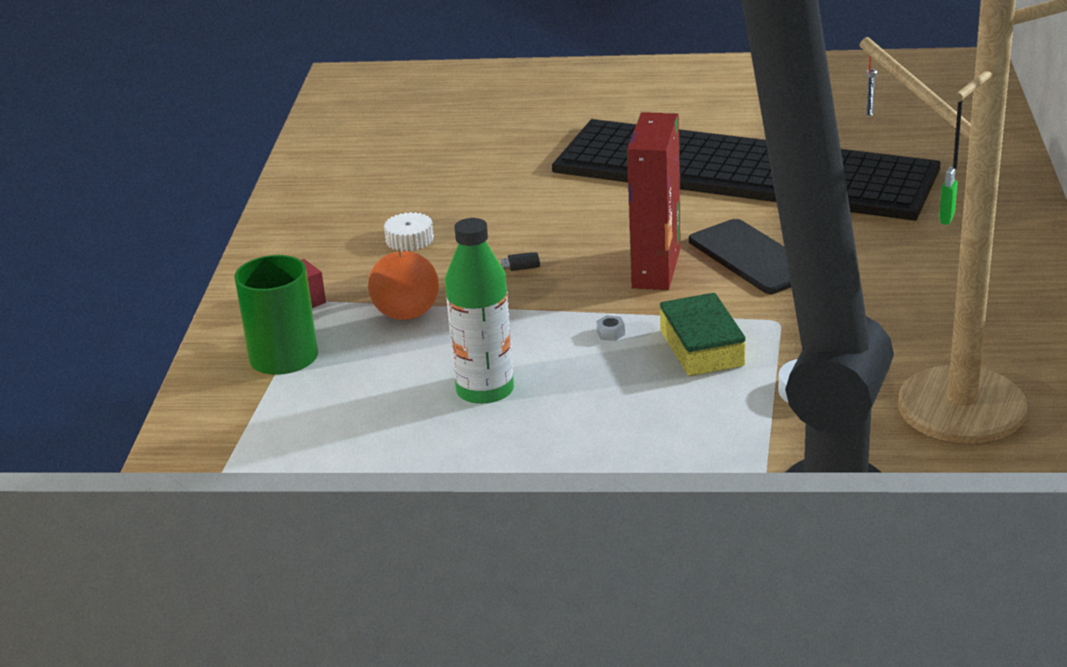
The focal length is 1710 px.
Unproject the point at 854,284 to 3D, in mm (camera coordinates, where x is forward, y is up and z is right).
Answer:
(1322, 38, 249)

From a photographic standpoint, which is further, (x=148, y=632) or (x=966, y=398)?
(x=966, y=398)

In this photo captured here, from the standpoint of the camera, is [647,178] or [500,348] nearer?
[500,348]

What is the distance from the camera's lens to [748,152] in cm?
202.0

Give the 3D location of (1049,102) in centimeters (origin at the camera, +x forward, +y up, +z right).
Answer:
(199.3, 27.0, 60.3)

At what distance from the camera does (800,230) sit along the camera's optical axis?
1.294 meters

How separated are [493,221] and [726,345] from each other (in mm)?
405

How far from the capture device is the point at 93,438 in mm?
2911

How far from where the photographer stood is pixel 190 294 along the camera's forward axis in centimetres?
330.8

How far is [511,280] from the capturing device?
1825mm

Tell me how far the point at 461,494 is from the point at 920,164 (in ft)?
3.430

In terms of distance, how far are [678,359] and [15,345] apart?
6.162 ft

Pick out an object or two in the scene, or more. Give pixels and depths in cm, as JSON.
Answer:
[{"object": "plug", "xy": [521, 261], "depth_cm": 183.8}, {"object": "box", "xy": [654, 200], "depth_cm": 173.5}]

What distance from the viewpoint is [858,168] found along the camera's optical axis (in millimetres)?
1969

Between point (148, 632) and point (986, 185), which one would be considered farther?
point (986, 185)

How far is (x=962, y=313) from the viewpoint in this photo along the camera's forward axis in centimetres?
150.9

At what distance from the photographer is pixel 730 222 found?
6.201 feet

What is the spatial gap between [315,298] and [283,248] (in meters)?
0.143
